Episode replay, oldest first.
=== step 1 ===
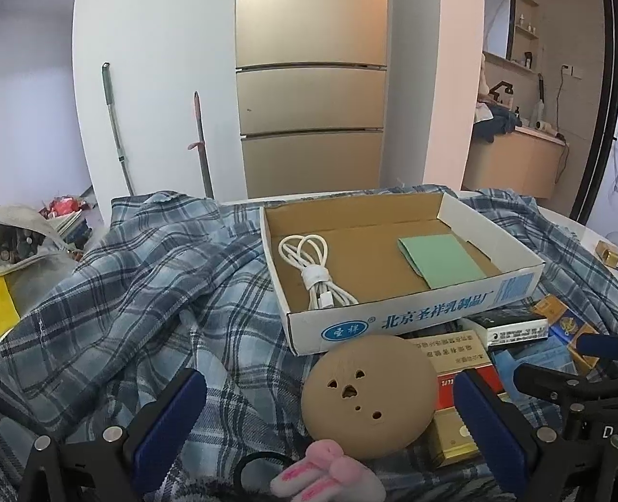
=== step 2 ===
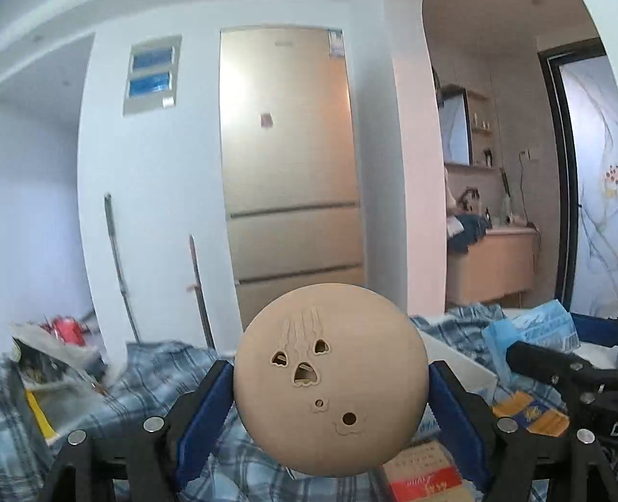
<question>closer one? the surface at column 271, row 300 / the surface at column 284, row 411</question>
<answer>The surface at column 284, row 411.</answer>
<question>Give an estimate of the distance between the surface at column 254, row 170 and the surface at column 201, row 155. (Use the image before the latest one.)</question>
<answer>28.6 centimetres.</answer>
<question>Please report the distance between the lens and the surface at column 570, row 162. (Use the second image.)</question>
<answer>133.7 centimetres.</answer>
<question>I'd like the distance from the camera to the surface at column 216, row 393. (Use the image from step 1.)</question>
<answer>15.8 centimetres.</answer>
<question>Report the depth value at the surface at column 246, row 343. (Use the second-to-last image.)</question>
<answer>20.3 centimetres.</answer>
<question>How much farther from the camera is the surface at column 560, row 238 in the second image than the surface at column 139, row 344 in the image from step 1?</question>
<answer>128.1 centimetres.</answer>
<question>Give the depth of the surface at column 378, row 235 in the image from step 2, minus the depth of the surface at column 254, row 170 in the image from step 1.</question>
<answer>56.6 centimetres.</answer>
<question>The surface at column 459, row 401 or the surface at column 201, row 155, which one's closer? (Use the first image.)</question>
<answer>The surface at column 459, row 401.</answer>
